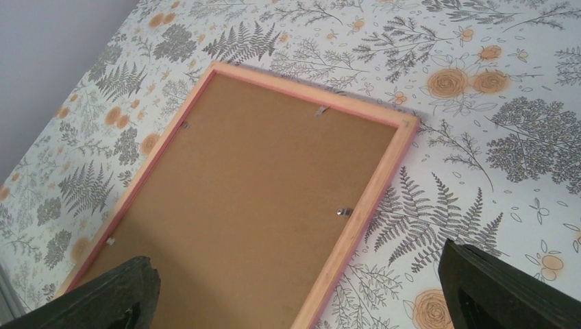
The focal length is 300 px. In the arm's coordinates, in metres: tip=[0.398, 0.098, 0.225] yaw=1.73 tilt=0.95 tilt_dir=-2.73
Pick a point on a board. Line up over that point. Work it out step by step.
Board: pixel (261, 161)
Spot straight below the gripper: (378, 299)
Offset right in the image ≈ -0.125 m
Offset up in the image ≈ 0.163 m
Image right, in the arm's axes = (cos(yaw), sin(yaw)) = (cos(1.73), sin(1.73)) = (-0.159, 0.987)
Image up, in the arm's axes = (-sin(yaw), cos(yaw)) = (-0.987, -0.159)
Move = offset right · image right + offset up · image up = -0.125 · (-0.159, 0.987) + 0.163 · (-0.987, -0.159) = (-0.141, -0.149) m
Target = tip + move = (0.398, 0.098) + (-0.141, -0.149) = (0.257, -0.051) m
Length of the move = √((-0.141)² + (-0.149)²) = 0.205 m
Lined up before moving (within 0.02 m)? 0.205 ≥ 0.02, so no
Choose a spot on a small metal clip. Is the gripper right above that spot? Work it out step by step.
Small metal clip: pixel (344, 212)
Spot straight below the gripper: (378, 299)
Offset right in the image ≈ -0.024 m
Offset up in the image ≈ 0.085 m
Image right, in the arm's axes = (cos(yaw), sin(yaw)) = (cos(1.73), sin(1.73)) = (-0.159, 0.987)
Image up, in the arm's axes = (-sin(yaw), cos(yaw)) = (-0.987, -0.159)
Move = offset right · image right + offset up · image up = -0.024 · (-0.159, 0.987) + 0.085 · (-0.987, -0.159) = (-0.080, -0.037) m
Target = tip + move = (0.398, 0.098) + (-0.080, -0.037) = (0.318, 0.061) m
Length of the move = √((-0.080)² + (-0.037)²) = 0.088 m
Lined up (within 0.02 m)? 0.088 ≥ 0.02, so no
